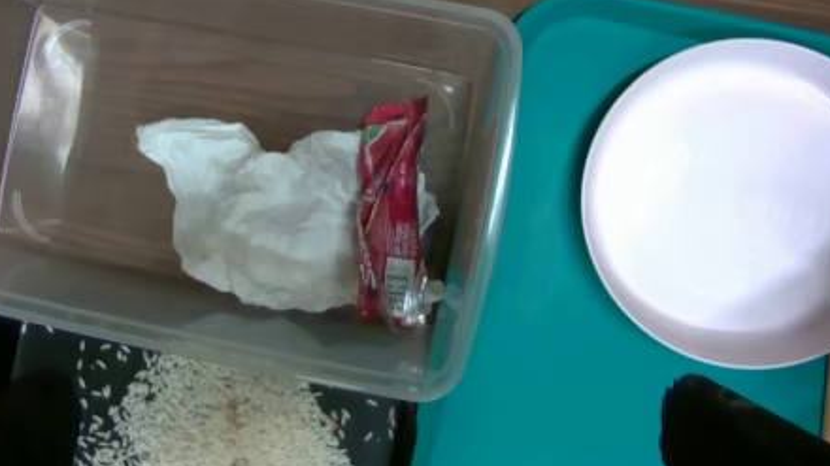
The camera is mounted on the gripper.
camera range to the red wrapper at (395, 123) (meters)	0.362
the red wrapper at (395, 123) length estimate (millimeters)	129
